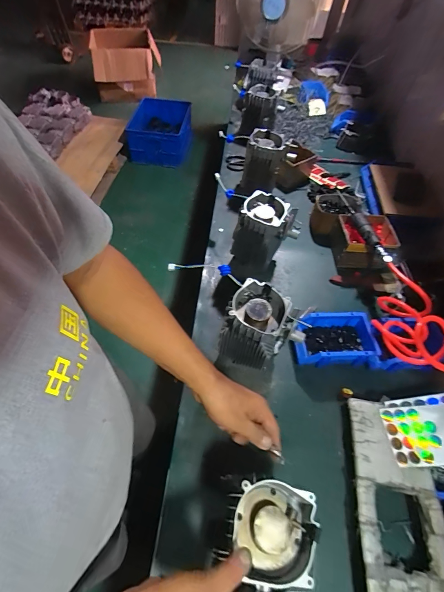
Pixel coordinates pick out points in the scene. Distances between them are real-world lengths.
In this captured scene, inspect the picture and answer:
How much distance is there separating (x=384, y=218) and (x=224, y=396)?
31.87 inches

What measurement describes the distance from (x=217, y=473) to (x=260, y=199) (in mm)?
661

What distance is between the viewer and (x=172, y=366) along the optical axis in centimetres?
43.7

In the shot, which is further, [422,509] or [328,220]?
[328,220]

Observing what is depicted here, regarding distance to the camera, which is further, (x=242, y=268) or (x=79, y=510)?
(x=242, y=268)

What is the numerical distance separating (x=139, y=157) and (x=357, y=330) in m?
2.117

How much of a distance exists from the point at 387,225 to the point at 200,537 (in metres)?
0.919

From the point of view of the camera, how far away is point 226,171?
123.2cm

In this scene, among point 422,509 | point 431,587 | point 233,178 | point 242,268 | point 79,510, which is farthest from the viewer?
point 233,178

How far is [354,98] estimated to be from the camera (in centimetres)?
146.4

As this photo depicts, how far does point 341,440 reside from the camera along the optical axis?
2.322 ft

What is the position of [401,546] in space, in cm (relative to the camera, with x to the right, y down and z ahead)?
(32.6, 45.0, 61.2)

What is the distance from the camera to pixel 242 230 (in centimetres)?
82.3

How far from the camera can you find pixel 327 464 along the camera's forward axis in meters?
0.677

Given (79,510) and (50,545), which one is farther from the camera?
(79,510)

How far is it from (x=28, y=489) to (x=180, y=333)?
246mm

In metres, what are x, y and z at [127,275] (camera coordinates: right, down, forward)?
(-0.130, -0.031, 0.416)

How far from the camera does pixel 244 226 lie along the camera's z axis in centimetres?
81.0

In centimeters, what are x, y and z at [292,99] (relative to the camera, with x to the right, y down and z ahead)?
(35.3, -99.2, 149.0)

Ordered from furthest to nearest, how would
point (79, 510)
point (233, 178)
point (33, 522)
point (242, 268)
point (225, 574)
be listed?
1. point (233, 178)
2. point (242, 268)
3. point (225, 574)
4. point (79, 510)
5. point (33, 522)

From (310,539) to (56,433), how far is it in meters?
0.389

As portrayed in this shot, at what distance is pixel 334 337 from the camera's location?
80.8 centimetres

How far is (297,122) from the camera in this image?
1.415 meters
